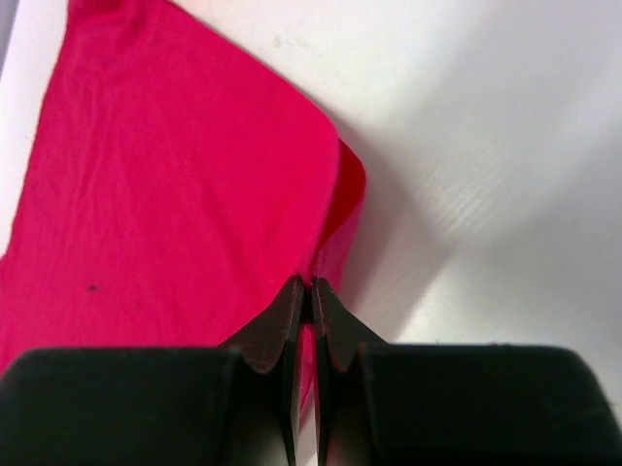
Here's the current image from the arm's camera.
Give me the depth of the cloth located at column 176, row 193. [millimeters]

Around 310 mm.

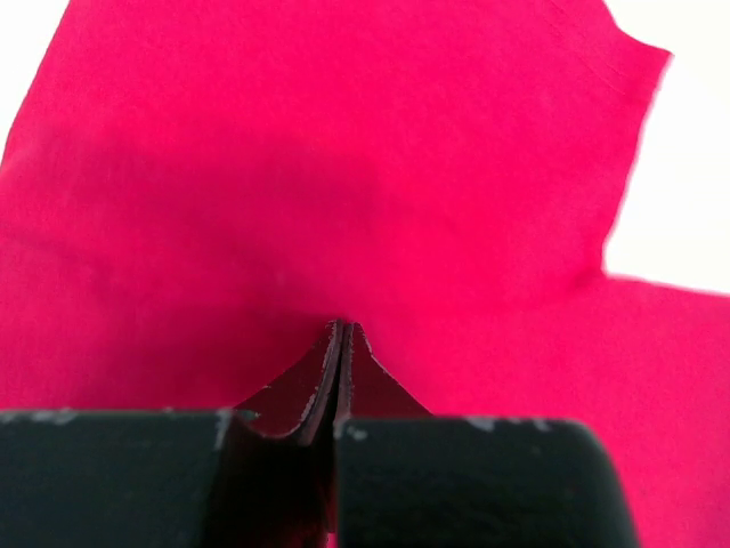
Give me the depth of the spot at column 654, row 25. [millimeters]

Around 187 mm.

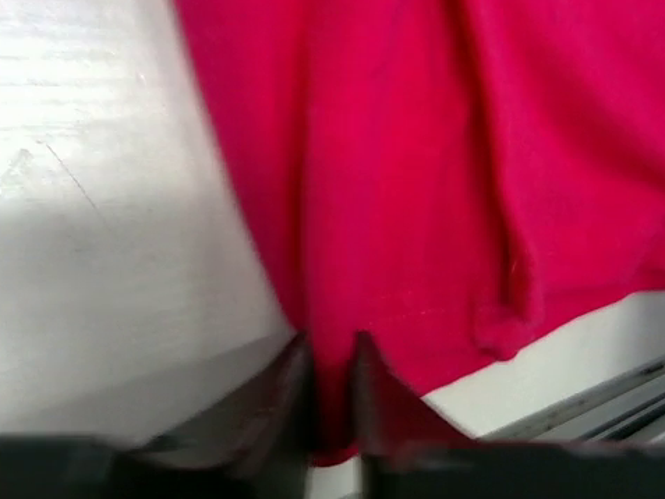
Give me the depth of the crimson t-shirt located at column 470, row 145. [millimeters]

Around 166 mm.

